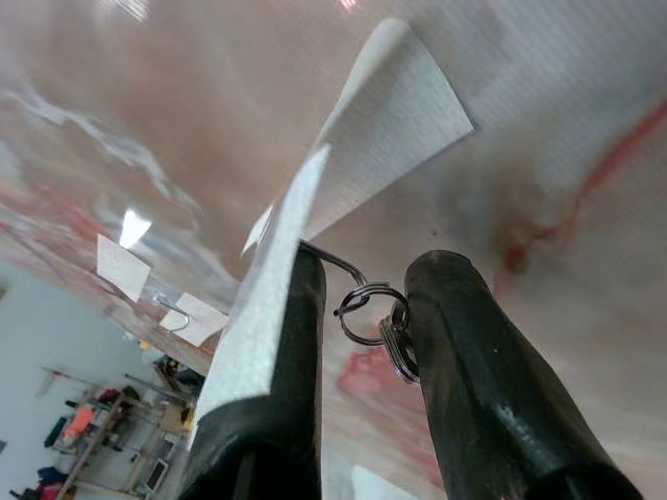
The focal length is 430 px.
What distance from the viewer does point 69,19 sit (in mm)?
109

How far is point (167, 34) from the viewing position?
10.0cm

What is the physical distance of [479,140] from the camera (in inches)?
3.45

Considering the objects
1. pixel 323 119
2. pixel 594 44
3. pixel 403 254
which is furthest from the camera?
pixel 403 254

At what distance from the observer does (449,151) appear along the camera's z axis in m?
0.09

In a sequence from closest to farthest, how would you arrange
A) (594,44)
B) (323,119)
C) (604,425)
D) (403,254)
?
1. (594,44)
2. (323,119)
3. (403,254)
4. (604,425)

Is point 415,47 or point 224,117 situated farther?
point 224,117

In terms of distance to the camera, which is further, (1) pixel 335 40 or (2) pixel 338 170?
(2) pixel 338 170

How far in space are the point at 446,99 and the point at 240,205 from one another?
8.7cm

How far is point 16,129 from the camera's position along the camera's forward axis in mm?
174

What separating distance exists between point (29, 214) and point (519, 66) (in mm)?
295

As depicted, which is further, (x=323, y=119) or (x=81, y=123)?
(x=81, y=123)

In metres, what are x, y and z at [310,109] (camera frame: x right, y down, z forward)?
(-0.007, -0.034, 0.099)

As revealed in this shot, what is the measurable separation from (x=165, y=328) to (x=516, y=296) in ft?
1.02

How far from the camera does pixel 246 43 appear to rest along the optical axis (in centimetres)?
9.2

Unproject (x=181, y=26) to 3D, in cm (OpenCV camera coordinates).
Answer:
(-3.7, -5.3, 9.6)

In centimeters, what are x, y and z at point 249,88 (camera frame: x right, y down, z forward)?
(-2.2, -4.1, 10.2)

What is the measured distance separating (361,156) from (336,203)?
0.02m

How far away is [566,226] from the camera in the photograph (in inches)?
3.80

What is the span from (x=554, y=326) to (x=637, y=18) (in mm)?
90

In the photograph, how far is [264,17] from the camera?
85 millimetres

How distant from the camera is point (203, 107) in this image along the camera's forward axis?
11.5 centimetres

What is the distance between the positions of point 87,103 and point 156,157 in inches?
1.05
